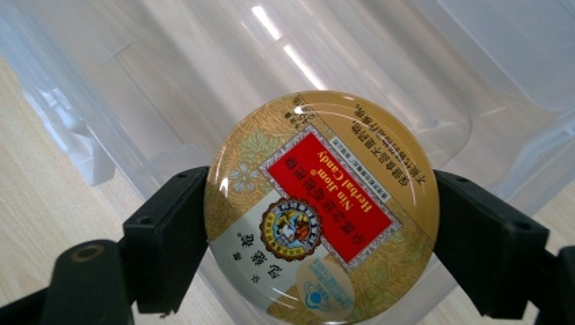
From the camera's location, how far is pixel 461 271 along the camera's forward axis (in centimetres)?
7.9

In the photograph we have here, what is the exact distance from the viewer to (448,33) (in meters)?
0.223

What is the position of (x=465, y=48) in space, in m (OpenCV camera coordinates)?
(0.135, -0.087, 0.222)

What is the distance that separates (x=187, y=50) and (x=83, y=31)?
0.079 metres

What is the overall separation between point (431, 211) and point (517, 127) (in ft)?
0.624

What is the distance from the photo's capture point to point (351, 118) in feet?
0.270

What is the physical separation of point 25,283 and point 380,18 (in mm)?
311

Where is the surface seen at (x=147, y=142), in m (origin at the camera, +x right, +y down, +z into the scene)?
(-0.099, -0.014, 0.208)

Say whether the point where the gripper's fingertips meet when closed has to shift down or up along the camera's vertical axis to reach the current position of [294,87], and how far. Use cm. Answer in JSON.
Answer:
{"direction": "up", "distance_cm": 6.1}

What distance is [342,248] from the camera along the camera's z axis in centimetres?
8.0

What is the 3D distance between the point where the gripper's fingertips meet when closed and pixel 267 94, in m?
0.118

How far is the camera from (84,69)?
0.214 m

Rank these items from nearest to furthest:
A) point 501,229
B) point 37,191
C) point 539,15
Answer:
point 501,229 → point 37,191 → point 539,15

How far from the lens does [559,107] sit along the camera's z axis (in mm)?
218

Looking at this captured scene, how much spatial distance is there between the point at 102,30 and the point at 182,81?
0.073m

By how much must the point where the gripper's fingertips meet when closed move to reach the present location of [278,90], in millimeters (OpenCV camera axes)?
(-15, -59, 102)

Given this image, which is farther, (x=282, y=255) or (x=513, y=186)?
(x=513, y=186)

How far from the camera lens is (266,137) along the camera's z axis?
0.082 m

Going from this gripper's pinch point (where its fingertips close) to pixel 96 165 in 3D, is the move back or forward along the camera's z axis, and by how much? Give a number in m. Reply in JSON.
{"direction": "forward", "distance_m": 0.022}

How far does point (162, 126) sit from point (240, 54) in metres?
0.077

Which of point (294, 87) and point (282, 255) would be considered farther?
point (294, 87)

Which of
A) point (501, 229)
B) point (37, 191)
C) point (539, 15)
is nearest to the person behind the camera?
point (501, 229)

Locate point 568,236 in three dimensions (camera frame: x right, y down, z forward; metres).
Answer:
(0.199, 0.052, 0.207)

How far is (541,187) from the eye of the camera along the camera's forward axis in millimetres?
211

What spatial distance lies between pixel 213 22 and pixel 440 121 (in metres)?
0.183

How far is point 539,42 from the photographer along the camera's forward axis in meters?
0.223

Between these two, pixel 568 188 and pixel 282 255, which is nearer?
pixel 282 255
